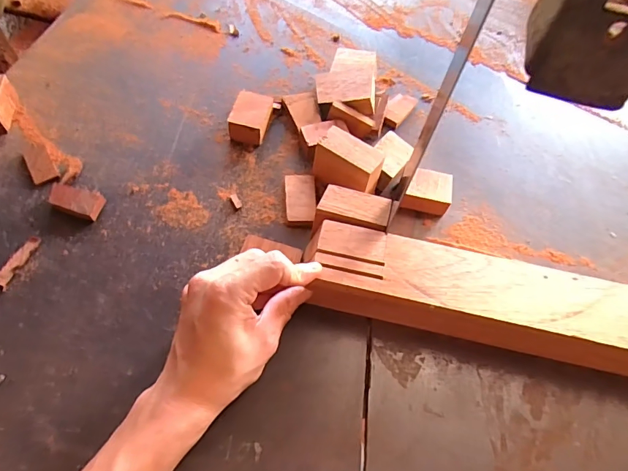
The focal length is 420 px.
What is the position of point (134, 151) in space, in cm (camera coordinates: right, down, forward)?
(-18.8, -8.8, 43.8)

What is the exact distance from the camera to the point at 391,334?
0.36m

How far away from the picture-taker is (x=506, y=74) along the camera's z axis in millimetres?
537

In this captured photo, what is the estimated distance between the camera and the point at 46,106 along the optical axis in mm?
461

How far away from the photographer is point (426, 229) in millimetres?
418

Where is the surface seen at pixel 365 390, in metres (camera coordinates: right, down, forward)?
(0.041, 0.124, 0.340)

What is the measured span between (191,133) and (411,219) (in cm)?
25.3

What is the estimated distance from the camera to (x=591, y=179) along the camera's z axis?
46.8 centimetres

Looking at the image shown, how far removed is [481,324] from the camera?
1.194ft

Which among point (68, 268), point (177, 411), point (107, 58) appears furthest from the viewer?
point (107, 58)

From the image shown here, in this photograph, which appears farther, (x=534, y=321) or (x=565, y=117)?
(x=565, y=117)

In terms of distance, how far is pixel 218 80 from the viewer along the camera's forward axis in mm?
502

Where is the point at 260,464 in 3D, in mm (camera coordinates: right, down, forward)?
(-39, 166, 308)

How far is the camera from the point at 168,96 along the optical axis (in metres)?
0.48

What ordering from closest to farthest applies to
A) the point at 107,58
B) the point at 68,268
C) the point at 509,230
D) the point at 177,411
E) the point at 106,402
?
the point at 177,411 → the point at 106,402 → the point at 68,268 → the point at 509,230 → the point at 107,58

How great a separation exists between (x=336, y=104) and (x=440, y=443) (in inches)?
12.90

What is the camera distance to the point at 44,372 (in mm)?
323

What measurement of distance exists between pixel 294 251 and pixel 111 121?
258mm

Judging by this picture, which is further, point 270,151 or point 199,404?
point 270,151

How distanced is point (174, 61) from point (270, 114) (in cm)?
15.2

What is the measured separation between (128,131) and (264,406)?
31.8 centimetres

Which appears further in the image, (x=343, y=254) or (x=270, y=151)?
(x=270, y=151)

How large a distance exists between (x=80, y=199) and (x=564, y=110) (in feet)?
1.79
